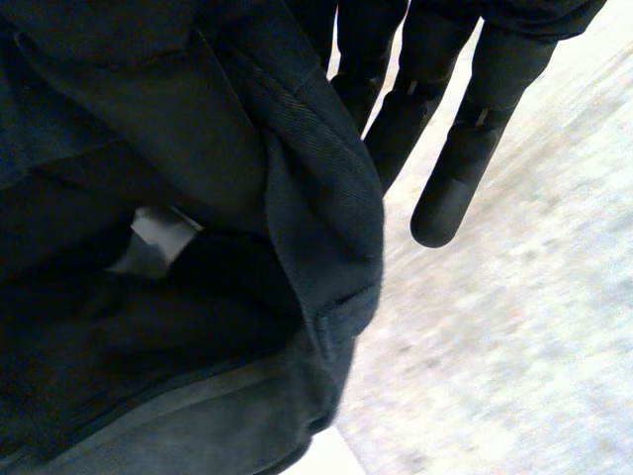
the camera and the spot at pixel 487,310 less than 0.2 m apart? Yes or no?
No.

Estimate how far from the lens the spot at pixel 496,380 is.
0.473 m.

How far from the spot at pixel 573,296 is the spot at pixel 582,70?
0.299 m.

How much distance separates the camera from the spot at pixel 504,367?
0.472 m.

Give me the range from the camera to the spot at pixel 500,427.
0.458 m.

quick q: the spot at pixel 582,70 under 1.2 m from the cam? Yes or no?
Yes.

